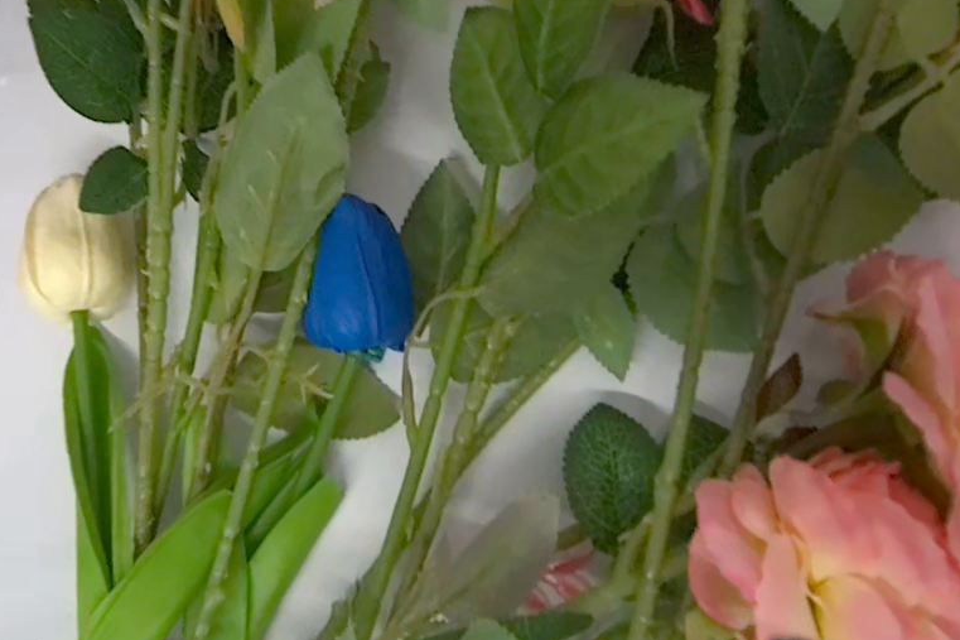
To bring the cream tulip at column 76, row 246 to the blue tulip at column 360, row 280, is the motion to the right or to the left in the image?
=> right
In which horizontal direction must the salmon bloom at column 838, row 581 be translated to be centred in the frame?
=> left
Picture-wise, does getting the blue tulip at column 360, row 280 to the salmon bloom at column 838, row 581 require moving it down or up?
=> down
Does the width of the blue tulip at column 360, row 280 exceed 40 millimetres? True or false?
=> False.
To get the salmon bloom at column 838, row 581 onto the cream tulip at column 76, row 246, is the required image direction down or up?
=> up
